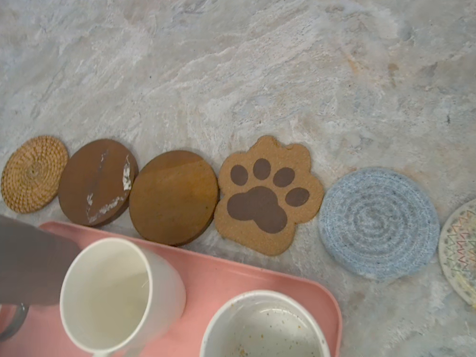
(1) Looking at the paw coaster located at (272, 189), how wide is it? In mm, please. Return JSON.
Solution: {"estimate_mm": 116}
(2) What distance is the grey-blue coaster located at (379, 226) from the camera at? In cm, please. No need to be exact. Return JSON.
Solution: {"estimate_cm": 31}
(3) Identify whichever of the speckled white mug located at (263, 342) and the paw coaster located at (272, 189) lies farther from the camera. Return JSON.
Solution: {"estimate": "paw coaster"}
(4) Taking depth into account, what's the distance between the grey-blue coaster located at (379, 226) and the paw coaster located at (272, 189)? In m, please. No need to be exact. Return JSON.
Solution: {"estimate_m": 0.11}
